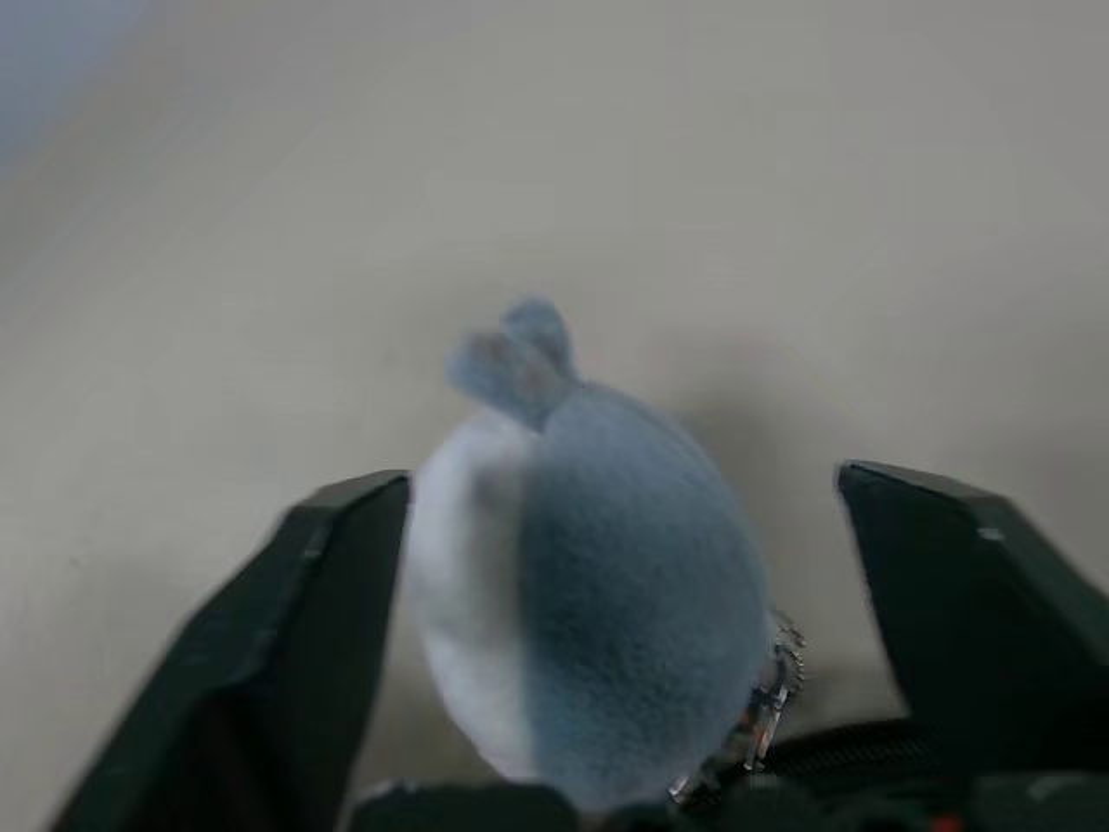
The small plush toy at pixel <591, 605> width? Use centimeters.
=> 6.5 centimeters
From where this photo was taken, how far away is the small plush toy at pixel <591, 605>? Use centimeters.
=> 9.9 centimeters
